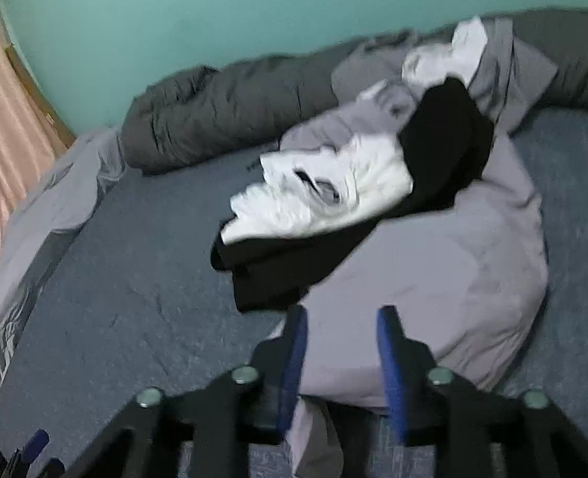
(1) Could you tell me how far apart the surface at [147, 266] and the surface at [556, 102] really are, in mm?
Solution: about 1042 mm
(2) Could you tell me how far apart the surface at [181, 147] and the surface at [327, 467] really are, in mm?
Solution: about 884 mm
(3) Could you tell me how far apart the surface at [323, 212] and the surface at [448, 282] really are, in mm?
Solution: about 206 mm
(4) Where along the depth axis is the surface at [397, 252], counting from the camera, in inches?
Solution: about 12.0 in
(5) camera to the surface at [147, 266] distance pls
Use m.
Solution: about 0.702 m
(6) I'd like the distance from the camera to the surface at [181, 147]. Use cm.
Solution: about 89.1 cm
